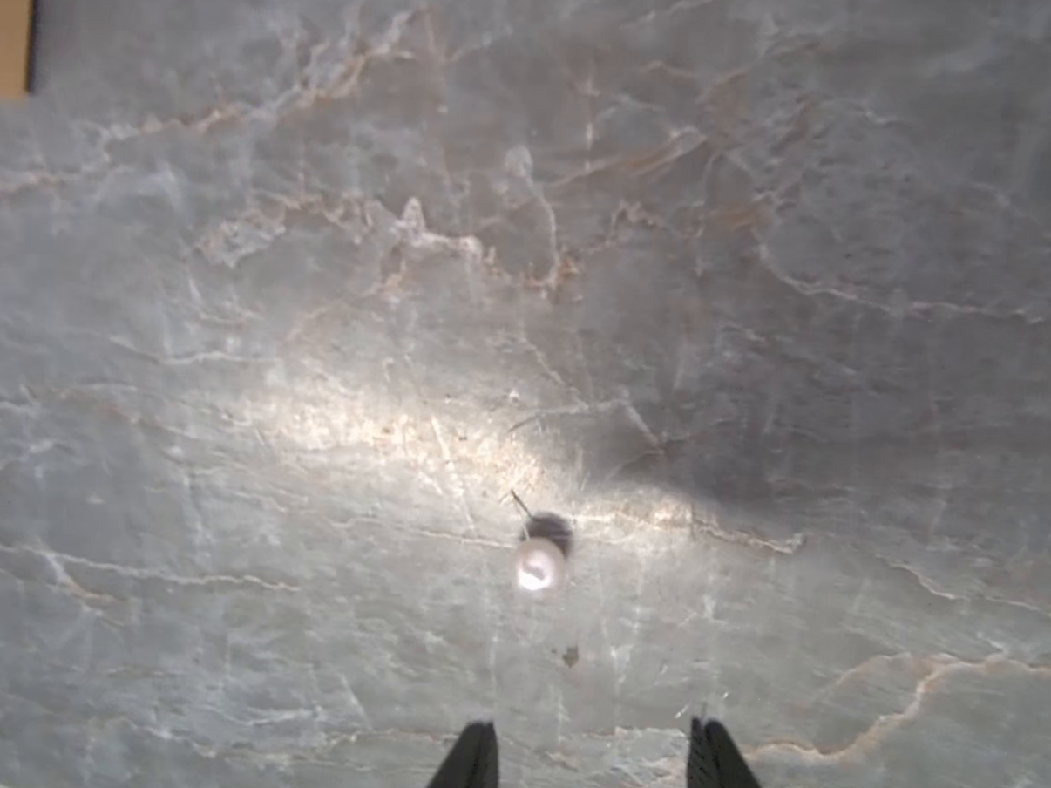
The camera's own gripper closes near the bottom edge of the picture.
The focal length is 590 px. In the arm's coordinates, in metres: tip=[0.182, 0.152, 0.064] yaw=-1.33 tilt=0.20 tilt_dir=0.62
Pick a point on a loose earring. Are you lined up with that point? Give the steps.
Loose earring: at (542, 567)
Where the gripper would land: (606, 580)
Offset right in the picture ≈ -0.014 m
Offset up in the picture ≈ 0.009 m
Picture right, in the arm's axes = (cos(yaw), sin(yaw)) = (cos(-1.33), sin(-1.33)) = (0.238, -0.971)
Picture up, in the arm's axes = (-sin(yaw), cos(yaw)) = (0.971, 0.238)
Move = offset right * picture right + offset up * picture up = -0.014 * (0.238, -0.971) + 0.009 * (0.971, 0.238) = (0.005, 0.016) m
New position = tip + move = (0.182, 0.152) + (0.005, 0.016) = (0.187, 0.168) m
Length of the move = sqrt(0.005^2 + 0.016^2) = 0.017 m
Lined up (within 0.02 m)? 0.017 < 0.02, so yes
